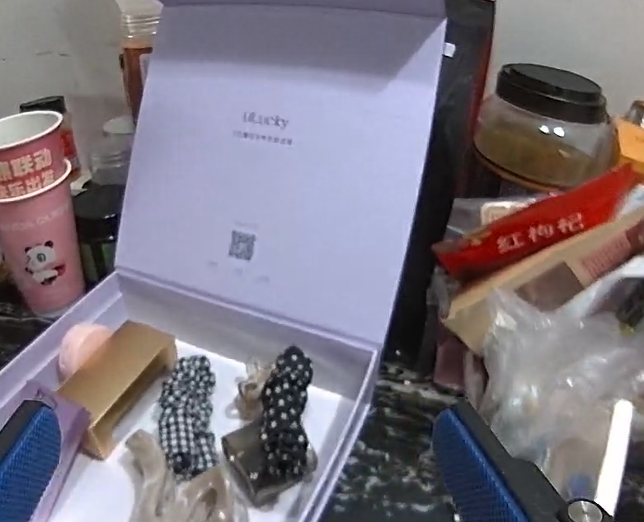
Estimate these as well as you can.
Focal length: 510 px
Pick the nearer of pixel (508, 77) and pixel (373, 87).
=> Pixel (373, 87).
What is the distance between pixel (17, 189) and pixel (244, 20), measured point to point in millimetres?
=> 218 mm.
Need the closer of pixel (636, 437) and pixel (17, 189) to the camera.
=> Pixel (636, 437).
